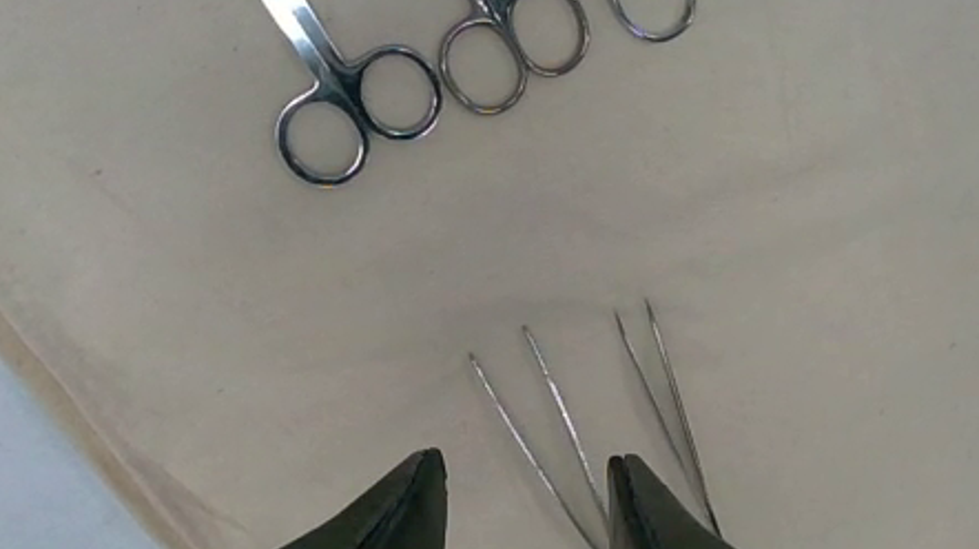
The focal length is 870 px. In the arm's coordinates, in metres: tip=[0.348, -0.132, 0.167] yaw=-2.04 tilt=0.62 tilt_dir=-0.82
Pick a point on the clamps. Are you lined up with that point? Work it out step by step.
Clamps: pixel (408, 85)
Where the gripper would land if it went straight down: (441, 290)
Gap right in the picture: about -0.008 m
Gap up in the picture: about 0.064 m
Picture right, in the arm's axes = (cos(yaw), sin(yaw)) = (cos(-2.04), sin(-2.04)) = (-0.452, -0.892)
Picture up, in the arm's axes = (-sin(yaw), cos(yaw)) = (0.892, -0.452)
Move = gap right * picture right + gap up * picture up = -0.008 * (-0.452, -0.892) + 0.064 * (0.892, -0.452) = (0.061, -0.022) m
Target = tip + move = (0.348, -0.132) + (0.061, -0.022) = (0.409, -0.154) m
Length of the move = sqrt(0.061^2 + (-0.022)^2) = 0.065 m
Lined up (within 0.02 m)? 0.065 >= 0.02, so no
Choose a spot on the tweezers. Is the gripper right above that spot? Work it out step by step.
Tweezers: pixel (565, 412)
Where the gripper would land if it went straight down: (441, 290)
Gap right in the picture: about 0.043 m
Gap up in the picture: about -0.047 m
Picture right, in the arm's axes = (cos(yaw), sin(yaw)) = (cos(-2.04), sin(-2.04)) = (-0.452, -0.892)
Picture up, in the arm's axes = (-sin(yaw), cos(yaw)) = (0.892, -0.452)
Move = gap right * picture right + gap up * picture up = 0.043 * (-0.452, -0.892) + (-0.047) * (0.892, -0.452) = (-0.061, -0.017) m
Target = tip + move = (0.348, -0.132) + (-0.061, -0.017) = (0.287, -0.149) m
Length of the move = sqrt((-0.061)^2 + (-0.017)^2) = 0.063 m
Lined up (within 0.02 m)? 0.063 >= 0.02, so no
